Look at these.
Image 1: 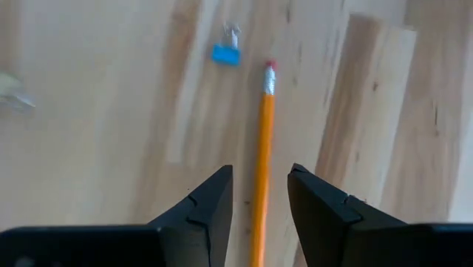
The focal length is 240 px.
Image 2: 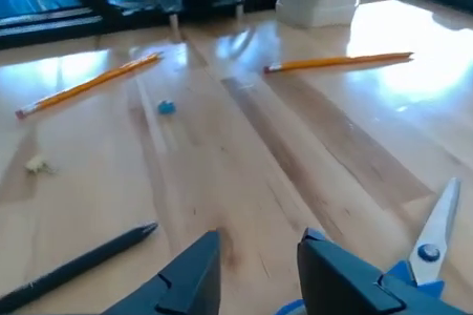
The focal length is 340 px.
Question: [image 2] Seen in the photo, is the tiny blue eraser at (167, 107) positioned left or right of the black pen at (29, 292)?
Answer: right

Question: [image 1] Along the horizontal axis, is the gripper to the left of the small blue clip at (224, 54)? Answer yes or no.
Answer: no

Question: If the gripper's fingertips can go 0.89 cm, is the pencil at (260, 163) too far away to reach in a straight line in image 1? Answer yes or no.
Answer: yes

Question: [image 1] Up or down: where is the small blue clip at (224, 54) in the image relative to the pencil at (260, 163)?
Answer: up

